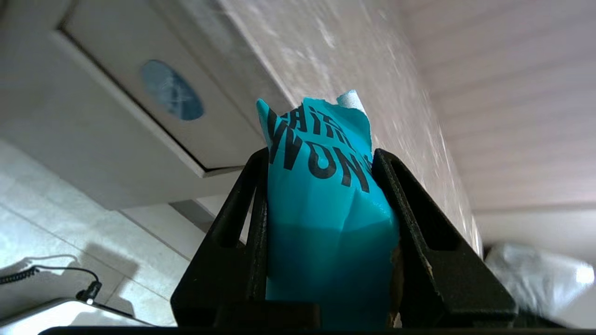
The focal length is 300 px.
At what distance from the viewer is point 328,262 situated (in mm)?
76

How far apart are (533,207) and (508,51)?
566mm

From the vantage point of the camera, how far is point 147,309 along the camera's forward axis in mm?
975

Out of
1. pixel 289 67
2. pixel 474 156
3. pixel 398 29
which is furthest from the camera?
pixel 474 156

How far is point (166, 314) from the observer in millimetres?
1017

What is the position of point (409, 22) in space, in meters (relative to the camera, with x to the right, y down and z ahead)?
(0.249, -0.338, 0.675)

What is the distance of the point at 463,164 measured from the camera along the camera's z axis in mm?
924

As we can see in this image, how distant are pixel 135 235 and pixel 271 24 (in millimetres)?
925

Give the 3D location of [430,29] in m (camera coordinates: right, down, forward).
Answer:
(0.296, -0.319, 0.671)

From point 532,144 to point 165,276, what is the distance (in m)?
1.196

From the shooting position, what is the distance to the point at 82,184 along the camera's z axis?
0.800 metres

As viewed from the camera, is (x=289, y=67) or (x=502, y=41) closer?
(x=289, y=67)

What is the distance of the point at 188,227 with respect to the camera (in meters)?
1.086

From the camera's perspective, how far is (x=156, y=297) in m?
1.001

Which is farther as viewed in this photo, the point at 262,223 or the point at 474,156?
the point at 474,156

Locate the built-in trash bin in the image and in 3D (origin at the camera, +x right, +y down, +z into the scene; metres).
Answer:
[153,107], at (-0.225, -0.100, 0.466)

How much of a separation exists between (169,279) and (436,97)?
1.028m

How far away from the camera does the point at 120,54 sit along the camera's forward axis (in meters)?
0.395
